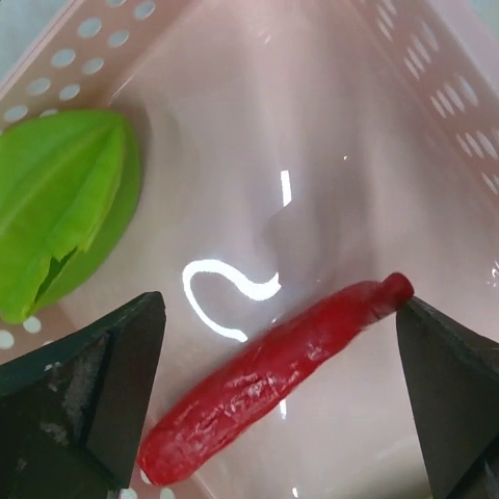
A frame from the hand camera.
If you scatter-plot the objects' pixel coordinates on matplotlib's default y-up axes without inverting them, which of the green pepper @ (44, 200) or the red chili @ (242, 390) is plotted higher? Format: JSON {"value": "the red chili"}
If a strip of tape covers one side edge of the picture far enough to hide the red chili @ (242, 390) but not the green pepper @ (44, 200), which edge is it on: right or left? Format: JSON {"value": "right"}
As a diptych made by cutting this image in two, which panel shows the part of the pink basket @ (359, 156), right or left? Format: JSON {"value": "right"}
If this photo were flipped top-to-bottom, would the red chili @ (242, 390) appear to the right or left of the green pepper @ (44, 200)? Format: JSON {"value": "right"}
In image coordinates where y increases downward, which object has the smaller y value: the green pepper @ (44, 200) or the red chili @ (242, 390)? Format: JSON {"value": "the green pepper"}
